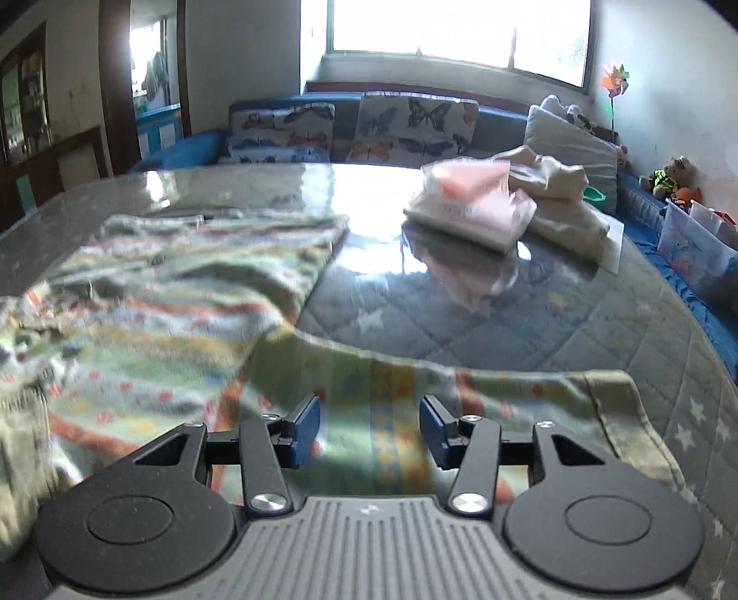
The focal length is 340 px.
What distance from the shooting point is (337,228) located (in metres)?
0.316

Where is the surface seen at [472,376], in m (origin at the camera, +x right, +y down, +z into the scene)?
(0.058, 0.032, 0.185)

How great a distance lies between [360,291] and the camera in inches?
10.17

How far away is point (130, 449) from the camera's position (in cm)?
13.1

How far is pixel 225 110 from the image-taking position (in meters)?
1.712

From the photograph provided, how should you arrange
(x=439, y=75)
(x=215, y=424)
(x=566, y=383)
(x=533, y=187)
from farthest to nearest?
(x=439, y=75) → (x=533, y=187) → (x=566, y=383) → (x=215, y=424)

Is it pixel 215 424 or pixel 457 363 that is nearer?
pixel 215 424

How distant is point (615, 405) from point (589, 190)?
1.652 meters

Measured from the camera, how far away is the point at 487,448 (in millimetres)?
76

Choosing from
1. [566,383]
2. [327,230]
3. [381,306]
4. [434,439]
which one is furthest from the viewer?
[327,230]

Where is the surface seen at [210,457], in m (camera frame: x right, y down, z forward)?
(-0.044, 0.038, 0.082)

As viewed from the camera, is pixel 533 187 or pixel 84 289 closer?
pixel 84 289

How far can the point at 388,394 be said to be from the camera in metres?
0.179

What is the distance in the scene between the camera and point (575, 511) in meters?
0.047

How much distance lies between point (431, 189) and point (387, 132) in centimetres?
147.0

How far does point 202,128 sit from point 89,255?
80.09 inches

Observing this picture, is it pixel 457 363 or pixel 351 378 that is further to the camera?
pixel 457 363

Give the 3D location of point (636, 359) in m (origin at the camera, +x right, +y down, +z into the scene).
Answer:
(0.210, 0.032, 0.207)

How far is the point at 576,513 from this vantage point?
0.151 feet

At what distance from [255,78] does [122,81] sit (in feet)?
4.318

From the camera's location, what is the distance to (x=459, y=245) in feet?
1.060

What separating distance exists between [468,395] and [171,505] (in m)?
0.156

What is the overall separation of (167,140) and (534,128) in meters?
3.389
